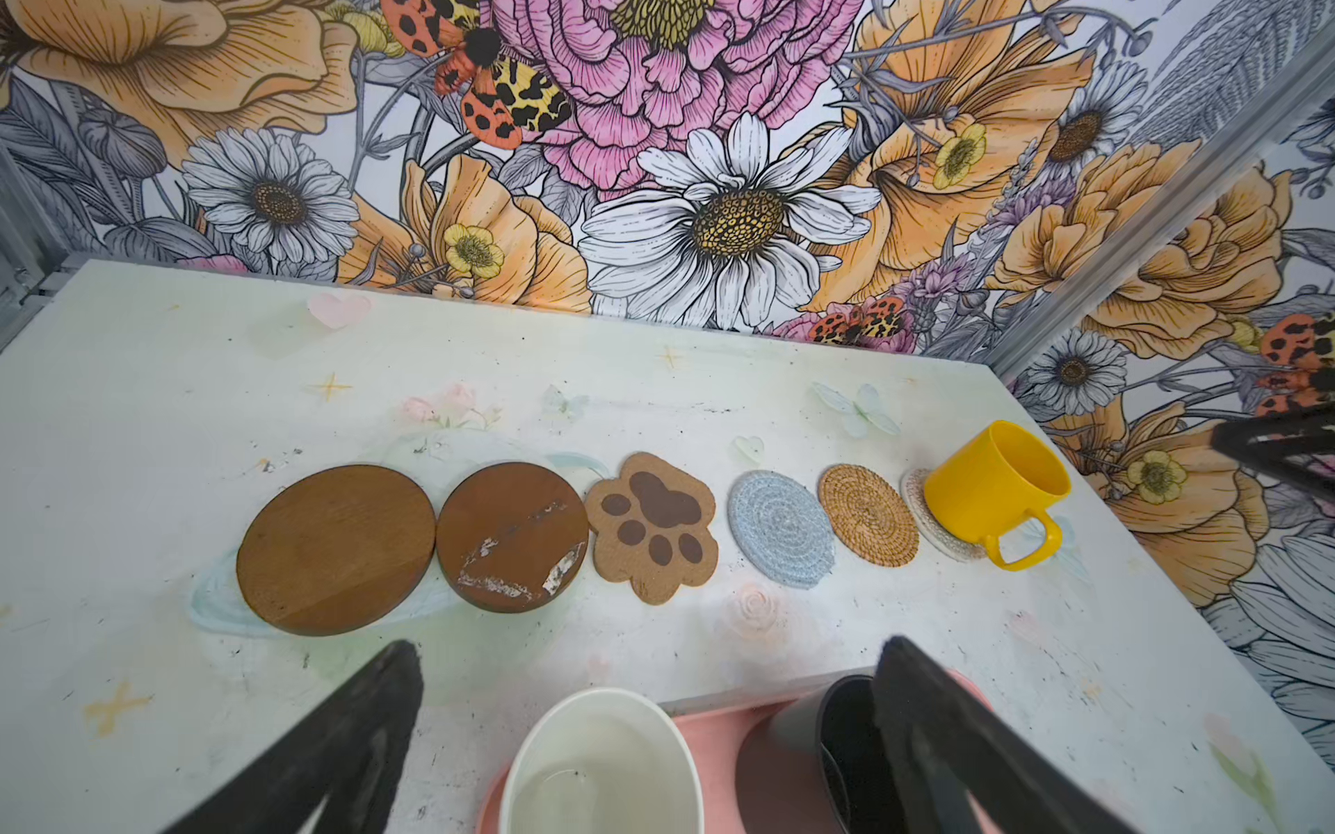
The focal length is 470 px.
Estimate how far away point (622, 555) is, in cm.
36.3
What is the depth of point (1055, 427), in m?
0.737
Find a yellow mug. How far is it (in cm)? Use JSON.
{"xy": [1003, 479], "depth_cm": 42.3}
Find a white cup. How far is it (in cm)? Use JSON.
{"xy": [605, 774], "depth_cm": 25.6}
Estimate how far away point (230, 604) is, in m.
0.277
